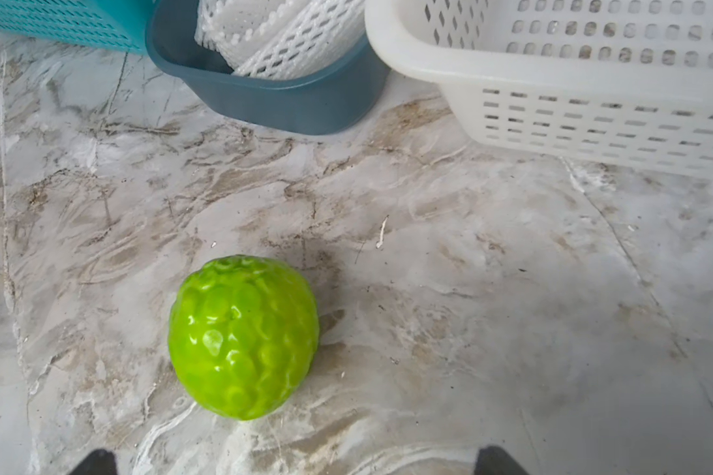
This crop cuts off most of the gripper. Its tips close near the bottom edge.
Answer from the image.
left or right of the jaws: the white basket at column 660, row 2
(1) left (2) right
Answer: (2)
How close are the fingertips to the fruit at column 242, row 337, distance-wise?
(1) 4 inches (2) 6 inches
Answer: (1)
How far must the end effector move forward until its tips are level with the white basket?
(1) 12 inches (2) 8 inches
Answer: (2)
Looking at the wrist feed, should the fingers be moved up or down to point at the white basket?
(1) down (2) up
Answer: (2)
